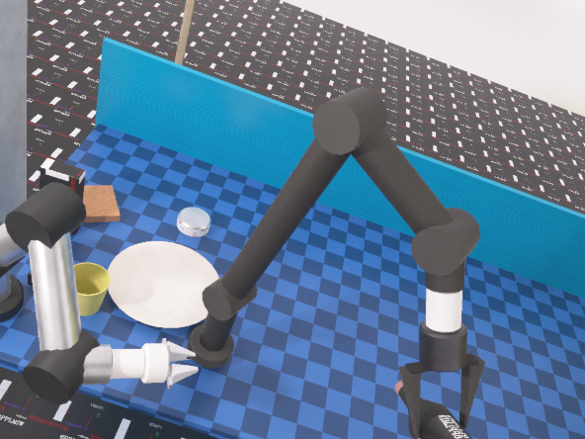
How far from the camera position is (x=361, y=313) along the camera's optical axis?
142.1 centimetres

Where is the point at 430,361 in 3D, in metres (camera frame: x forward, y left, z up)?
(0.844, -0.207, -0.213)

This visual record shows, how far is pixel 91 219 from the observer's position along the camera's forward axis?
135.1 centimetres

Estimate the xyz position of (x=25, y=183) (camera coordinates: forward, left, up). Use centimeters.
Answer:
(186.0, 89.3, 12.1)

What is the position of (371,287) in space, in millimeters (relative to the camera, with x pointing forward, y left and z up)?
(1507, -210, -181)

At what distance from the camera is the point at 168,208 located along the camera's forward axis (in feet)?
4.873

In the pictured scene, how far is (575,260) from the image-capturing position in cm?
170.1

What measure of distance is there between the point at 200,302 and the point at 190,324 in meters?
0.080

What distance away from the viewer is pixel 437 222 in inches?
31.00

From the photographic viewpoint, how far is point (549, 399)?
1.407 meters

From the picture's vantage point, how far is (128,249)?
1308 mm

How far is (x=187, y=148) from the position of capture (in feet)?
5.474

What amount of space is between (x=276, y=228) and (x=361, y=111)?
0.830 feet

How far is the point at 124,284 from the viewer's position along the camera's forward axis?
4.069ft

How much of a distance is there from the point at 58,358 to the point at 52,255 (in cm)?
16.2
